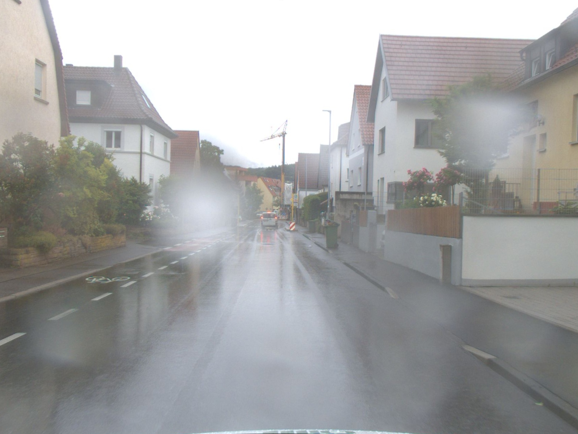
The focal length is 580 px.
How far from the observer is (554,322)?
8205 millimetres

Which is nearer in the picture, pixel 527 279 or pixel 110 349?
pixel 110 349

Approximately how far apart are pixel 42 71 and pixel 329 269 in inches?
573

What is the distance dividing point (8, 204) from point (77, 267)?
245 cm

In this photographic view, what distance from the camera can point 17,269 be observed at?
14.5 meters

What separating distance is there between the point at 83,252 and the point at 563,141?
15474 mm

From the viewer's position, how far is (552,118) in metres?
18.2

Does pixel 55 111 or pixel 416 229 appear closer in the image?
pixel 416 229

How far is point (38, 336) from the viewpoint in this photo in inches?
631

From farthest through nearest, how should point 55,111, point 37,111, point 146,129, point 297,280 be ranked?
point 297,280 → point 146,129 → point 55,111 → point 37,111

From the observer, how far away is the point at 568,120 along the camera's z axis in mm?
17181

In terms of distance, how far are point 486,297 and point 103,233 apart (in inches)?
612

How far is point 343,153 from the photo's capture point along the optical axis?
5765cm

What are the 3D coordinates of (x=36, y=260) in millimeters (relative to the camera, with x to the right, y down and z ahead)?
(-6802, 1130, 15586)

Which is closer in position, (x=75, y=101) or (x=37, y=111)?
(x=37, y=111)

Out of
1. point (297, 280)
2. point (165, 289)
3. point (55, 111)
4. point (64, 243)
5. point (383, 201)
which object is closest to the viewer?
point (64, 243)

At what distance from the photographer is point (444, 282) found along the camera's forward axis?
12.6 meters

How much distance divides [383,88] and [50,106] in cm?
1813

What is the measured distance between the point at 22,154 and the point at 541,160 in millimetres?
15913

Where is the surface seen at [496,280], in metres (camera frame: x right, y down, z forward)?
(4.25, 1.24, 12.00)

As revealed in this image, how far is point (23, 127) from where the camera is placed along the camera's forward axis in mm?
20012

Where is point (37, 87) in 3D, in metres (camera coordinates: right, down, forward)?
(-9.33, -4.55, 21.41)

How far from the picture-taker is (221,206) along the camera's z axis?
234ft
